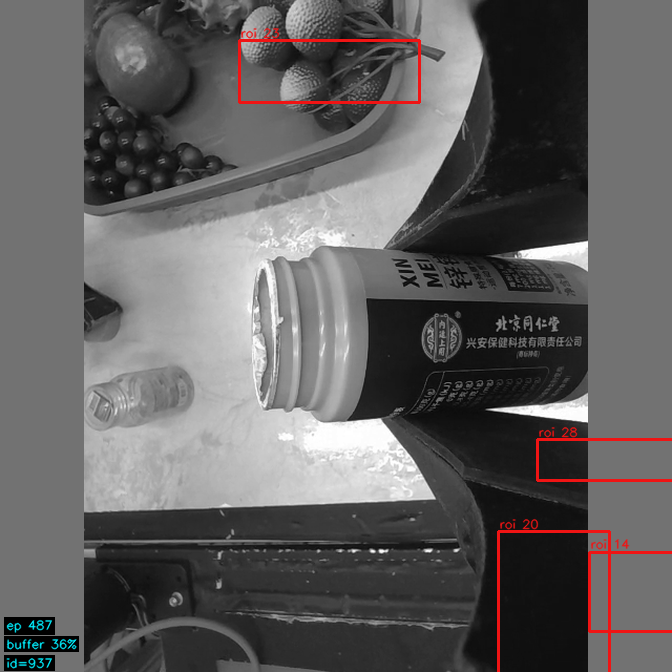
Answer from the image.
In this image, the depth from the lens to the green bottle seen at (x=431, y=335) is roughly 10.1 centimetres.
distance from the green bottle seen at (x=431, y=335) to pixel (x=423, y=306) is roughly 0.7 centimetres
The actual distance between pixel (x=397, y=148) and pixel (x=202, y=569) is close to 45.5 centimetres.
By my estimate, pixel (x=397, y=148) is 35.8 centimetres from the camera.
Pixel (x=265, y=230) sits 39.8 centimetres from the camera.
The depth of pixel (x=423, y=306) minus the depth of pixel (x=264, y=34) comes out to -19.6 centimetres.
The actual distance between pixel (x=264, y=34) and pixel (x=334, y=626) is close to 49.7 centimetres.
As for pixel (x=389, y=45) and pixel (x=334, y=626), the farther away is pixel (x=334, y=626).
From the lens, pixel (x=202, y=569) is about 42.4 centimetres away.
